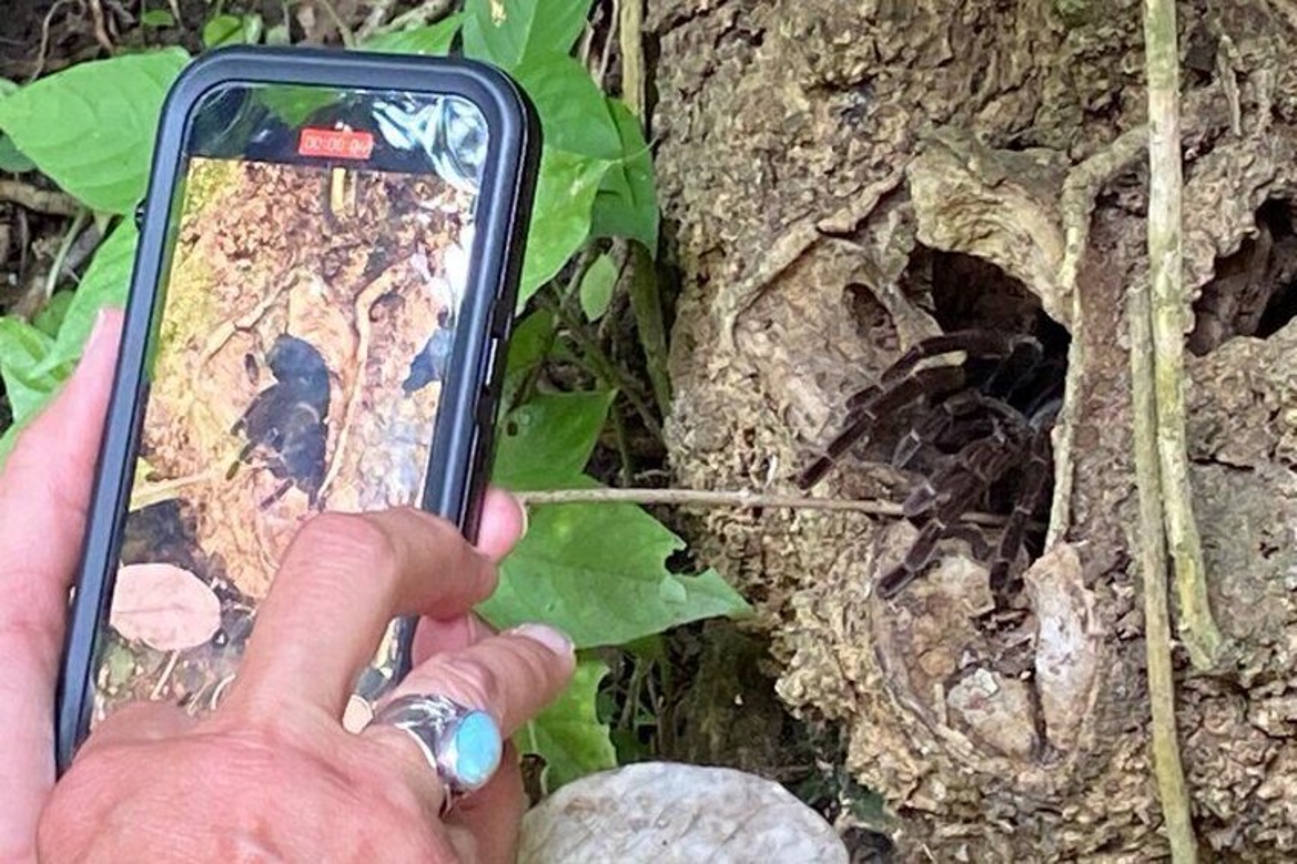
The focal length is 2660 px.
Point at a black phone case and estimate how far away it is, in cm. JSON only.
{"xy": [471, 329], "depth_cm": 56.2}
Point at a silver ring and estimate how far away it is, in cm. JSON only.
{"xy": [448, 739], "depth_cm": 48.1}
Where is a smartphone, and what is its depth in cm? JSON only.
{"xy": [294, 349], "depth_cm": 57.8}
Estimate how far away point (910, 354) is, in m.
0.638
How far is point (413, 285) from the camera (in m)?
0.571
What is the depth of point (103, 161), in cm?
66.5
